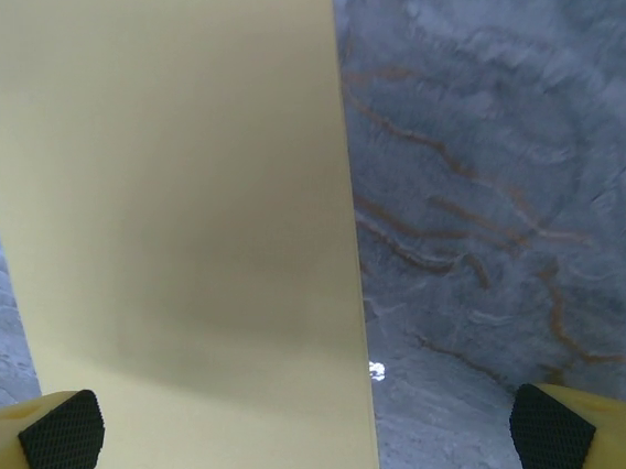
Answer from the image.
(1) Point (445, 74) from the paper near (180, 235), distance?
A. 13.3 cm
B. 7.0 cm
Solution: B
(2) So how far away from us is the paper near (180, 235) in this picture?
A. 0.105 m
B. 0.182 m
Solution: A
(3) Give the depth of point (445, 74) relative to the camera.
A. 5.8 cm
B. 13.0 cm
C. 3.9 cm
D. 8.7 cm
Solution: D
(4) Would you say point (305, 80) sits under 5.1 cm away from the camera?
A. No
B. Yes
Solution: A
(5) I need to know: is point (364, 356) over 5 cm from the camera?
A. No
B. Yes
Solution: B
